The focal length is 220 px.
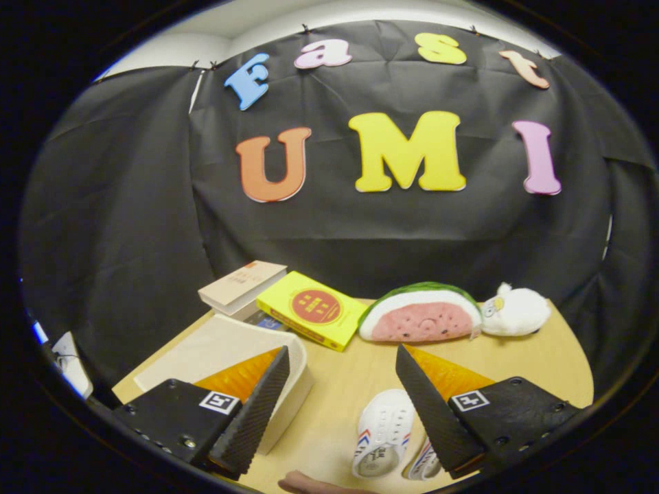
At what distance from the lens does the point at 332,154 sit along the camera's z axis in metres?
0.680

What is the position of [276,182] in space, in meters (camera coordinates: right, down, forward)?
(-0.196, -0.273, 0.770)

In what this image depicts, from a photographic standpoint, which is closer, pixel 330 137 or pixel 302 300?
pixel 302 300

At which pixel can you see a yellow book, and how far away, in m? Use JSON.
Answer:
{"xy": [311, 309], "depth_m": 0.516}

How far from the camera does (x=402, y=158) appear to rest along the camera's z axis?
24.05 inches

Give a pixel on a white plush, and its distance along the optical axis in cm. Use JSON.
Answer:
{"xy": [515, 310], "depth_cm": 34.2}

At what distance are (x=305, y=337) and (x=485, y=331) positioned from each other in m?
0.457

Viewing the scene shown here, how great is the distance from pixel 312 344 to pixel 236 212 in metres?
0.670

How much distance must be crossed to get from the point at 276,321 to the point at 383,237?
17.01 inches

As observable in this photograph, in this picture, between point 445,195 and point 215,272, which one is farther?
point 215,272

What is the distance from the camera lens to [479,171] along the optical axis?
53.5 centimetres

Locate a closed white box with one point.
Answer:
[225, 350]

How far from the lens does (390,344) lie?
45.5cm

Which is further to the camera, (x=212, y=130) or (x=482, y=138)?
(x=212, y=130)

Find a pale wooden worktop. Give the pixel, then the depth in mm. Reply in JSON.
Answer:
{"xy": [349, 384], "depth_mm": 344}

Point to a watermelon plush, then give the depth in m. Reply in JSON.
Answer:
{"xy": [421, 315], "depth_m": 0.423}

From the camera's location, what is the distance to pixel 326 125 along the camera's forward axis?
25.97 inches

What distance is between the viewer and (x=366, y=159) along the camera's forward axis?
649 mm

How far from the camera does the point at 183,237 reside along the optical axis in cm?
88.0

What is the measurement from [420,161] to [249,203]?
2.136 feet

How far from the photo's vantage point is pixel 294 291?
567 mm

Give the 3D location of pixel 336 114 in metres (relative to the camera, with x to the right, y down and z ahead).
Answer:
(0.011, -0.530, 0.637)
